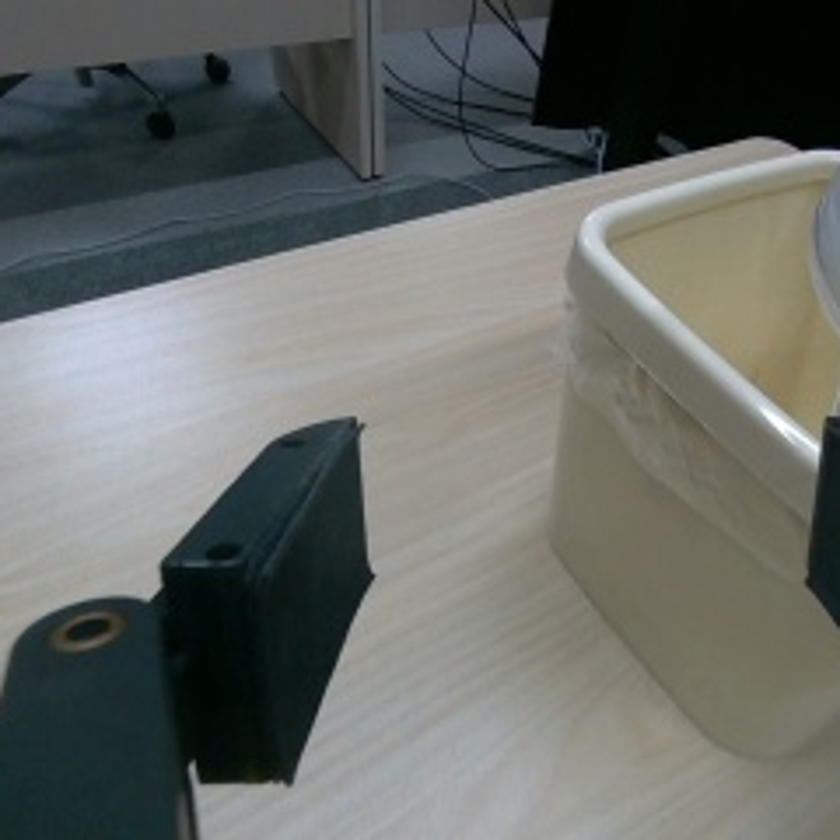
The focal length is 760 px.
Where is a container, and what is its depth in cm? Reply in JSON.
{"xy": [708, 358], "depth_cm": 20.4}
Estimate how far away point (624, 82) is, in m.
1.525
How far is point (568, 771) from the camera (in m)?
0.271
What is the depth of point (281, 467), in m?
0.086
